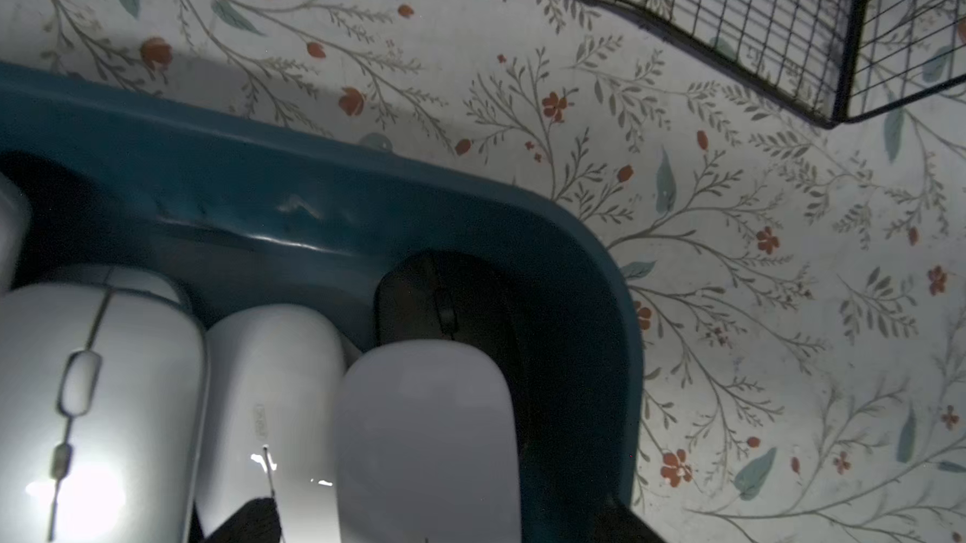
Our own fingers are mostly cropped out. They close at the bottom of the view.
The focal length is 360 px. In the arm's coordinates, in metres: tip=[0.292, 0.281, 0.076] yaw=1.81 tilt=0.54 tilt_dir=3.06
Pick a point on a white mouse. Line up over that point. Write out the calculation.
White mouse: at (430, 443)
Spot straight below the gripper: (432, 493)
Error right in the picture ≈ -0.001 m
Error up in the picture ≈ 0.014 m
Picture right, in the arm's axes = (cos(yaw), sin(yaw)) = (cos(1.81), sin(1.81)) = (-0.237, 0.972)
Picture up, in the arm's axes = (-sin(yaw), cos(yaw)) = (-0.972, -0.237)
Move = error right × picture right + error up × picture up = -0.001 × (-0.237, 0.972) + 0.014 × (-0.972, -0.237) = (-0.013, -0.004) m
Goal = tip + move = (0.292, 0.281) + (-0.013, -0.004) = (0.279, 0.277) m
Length of the move = √((-0.013)² + (-0.004)²) = 0.014 m
Lined up to begin with (within 0.02 m)? 0.014 < 0.02, so yes
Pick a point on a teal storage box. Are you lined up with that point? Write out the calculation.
Teal storage box: at (284, 179)
Spot straight below the gripper: (432, 493)
Error right in the picture ≈ -0.047 m
Error up in the picture ≈ 0.089 m
Picture right, in the arm's axes = (cos(yaw), sin(yaw)) = (cos(1.81), sin(1.81)) = (-0.237, 0.972)
Picture up, in the arm's axes = (-sin(yaw), cos(yaw)) = (-0.972, -0.237)
Move = error right × picture right + error up × picture up = -0.047 × (-0.237, 0.972) + 0.089 × (-0.972, -0.237) = (-0.075, -0.067) m
Goal = tip + move = (0.292, 0.281) + (-0.075, -0.067) = (0.217, 0.214) m
Length of the move = √((-0.075)² + (-0.067)²) = 0.101 m
Lined up (within 0.02 m)? 0.101 ≥ 0.02, so no
